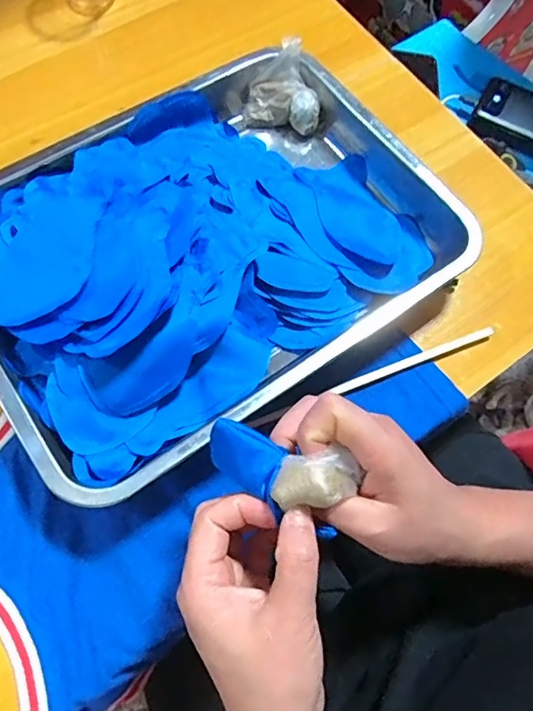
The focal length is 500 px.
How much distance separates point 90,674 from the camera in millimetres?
306

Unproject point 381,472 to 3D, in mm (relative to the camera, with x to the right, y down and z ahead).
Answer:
(58, 59, 252)

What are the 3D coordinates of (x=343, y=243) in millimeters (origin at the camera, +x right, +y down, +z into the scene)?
(61, -88, 394)

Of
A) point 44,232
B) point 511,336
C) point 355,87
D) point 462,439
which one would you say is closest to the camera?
point 44,232

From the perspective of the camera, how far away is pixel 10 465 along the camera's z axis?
1.123ft

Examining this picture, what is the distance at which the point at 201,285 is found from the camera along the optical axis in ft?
1.12

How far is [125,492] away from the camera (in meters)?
0.30

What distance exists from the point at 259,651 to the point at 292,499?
6.7 cm

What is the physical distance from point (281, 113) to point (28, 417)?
0.34 metres

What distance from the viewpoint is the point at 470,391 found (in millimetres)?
387

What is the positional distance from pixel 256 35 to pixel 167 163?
1.049 feet

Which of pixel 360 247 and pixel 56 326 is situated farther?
pixel 360 247

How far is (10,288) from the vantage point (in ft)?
1.12

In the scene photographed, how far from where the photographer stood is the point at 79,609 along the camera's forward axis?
1.037ft

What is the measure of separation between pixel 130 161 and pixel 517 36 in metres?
1.27

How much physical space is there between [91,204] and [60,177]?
47 millimetres

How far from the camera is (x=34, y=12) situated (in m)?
0.54

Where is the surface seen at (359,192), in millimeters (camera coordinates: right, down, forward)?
(82, -145, 444)

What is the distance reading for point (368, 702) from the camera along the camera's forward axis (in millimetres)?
284

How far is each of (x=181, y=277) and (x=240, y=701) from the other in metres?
0.24

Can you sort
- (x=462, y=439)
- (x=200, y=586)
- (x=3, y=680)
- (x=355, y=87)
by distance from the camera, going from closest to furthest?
1. (x=200, y=586)
2. (x=3, y=680)
3. (x=462, y=439)
4. (x=355, y=87)

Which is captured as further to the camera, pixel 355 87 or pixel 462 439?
pixel 355 87
